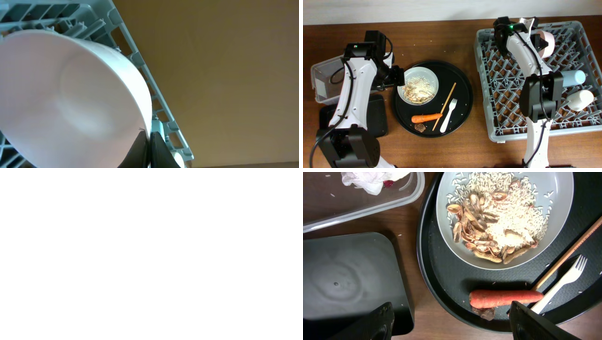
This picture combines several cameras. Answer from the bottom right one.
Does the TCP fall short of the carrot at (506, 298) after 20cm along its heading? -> No
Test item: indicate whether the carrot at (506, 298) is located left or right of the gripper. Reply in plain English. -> From the hand's current position, the carrot at (506, 298) is to the right.
